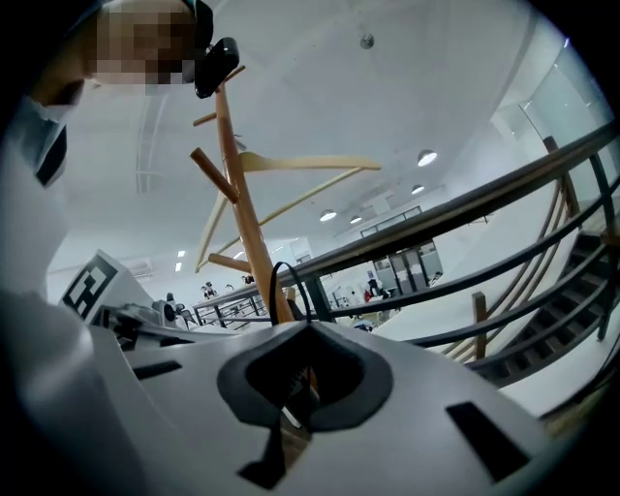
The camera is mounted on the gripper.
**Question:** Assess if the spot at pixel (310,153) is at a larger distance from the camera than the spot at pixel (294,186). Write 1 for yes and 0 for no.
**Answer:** 0

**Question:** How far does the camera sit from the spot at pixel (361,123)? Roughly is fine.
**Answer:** 227cm

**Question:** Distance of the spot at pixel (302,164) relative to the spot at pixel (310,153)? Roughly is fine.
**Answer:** 318cm

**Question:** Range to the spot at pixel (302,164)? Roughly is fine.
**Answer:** 22cm

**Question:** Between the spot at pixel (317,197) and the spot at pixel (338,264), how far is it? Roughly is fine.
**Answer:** 406cm

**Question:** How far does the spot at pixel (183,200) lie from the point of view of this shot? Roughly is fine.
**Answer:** 228cm

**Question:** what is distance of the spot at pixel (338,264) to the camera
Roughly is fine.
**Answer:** 50cm

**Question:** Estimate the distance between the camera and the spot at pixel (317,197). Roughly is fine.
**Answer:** 422cm

